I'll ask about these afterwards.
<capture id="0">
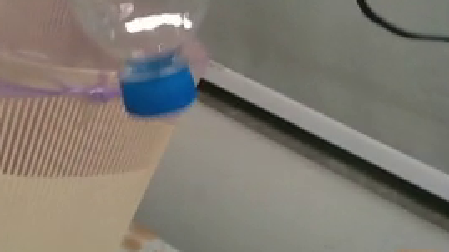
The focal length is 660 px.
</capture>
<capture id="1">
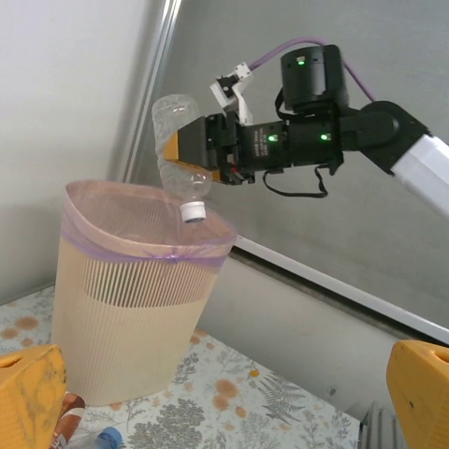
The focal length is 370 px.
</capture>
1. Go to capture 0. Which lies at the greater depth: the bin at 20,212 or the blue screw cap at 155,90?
I'd go with the bin.
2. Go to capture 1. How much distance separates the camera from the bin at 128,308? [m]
0.508 metres or so.
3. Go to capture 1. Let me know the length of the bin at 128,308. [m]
About 0.372 metres, I think.
